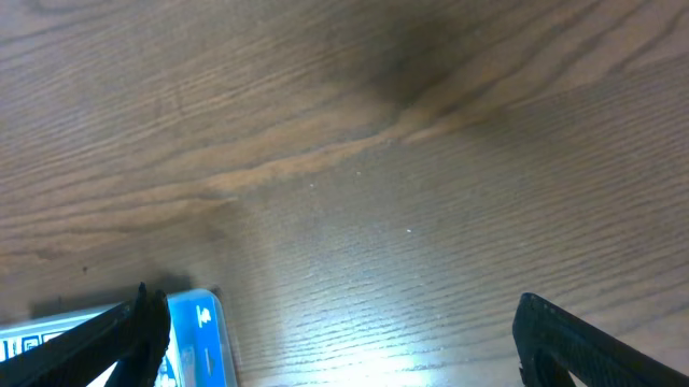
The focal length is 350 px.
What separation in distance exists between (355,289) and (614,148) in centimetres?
20.0

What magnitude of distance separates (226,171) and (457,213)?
18.2 cm

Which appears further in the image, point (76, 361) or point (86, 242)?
point (86, 242)

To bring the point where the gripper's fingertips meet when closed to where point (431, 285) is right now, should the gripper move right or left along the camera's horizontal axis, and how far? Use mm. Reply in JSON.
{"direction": "right", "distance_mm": 64}

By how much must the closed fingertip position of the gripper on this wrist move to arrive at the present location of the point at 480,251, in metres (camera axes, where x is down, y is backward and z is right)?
(0.006, -0.149, 0.098)

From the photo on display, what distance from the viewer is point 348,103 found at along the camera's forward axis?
0.265 metres

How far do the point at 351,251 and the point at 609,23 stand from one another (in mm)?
234

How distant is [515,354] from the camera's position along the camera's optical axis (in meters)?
0.237

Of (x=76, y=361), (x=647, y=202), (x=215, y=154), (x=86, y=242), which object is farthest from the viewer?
(x=86, y=242)

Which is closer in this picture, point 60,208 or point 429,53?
point 429,53

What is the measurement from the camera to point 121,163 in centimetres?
30.5

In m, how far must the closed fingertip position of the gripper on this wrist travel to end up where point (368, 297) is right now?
0.170

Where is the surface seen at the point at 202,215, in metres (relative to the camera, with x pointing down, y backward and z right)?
(0.019, -0.288, -0.114)

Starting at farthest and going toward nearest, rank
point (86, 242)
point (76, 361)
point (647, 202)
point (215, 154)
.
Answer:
point (86, 242)
point (215, 154)
point (647, 202)
point (76, 361)

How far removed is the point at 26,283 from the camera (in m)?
0.323

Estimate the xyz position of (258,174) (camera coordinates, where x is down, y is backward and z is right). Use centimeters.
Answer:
(-1.4, -27.8, -6.6)

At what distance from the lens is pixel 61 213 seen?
1.039 feet

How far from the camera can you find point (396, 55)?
0.849 ft

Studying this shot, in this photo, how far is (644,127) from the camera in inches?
8.85

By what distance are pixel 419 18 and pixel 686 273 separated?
9.56 inches

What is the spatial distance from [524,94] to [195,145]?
25.5 centimetres

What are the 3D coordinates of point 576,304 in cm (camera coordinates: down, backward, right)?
(7.5, -23.0, 15.6)

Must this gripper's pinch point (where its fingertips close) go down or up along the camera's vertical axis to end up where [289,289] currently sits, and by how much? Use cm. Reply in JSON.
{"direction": "down", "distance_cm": 4.1}

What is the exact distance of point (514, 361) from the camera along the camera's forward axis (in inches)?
9.33

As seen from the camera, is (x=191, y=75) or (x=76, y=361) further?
(x=191, y=75)

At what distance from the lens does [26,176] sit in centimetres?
32.6

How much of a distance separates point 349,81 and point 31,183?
31.2 centimetres
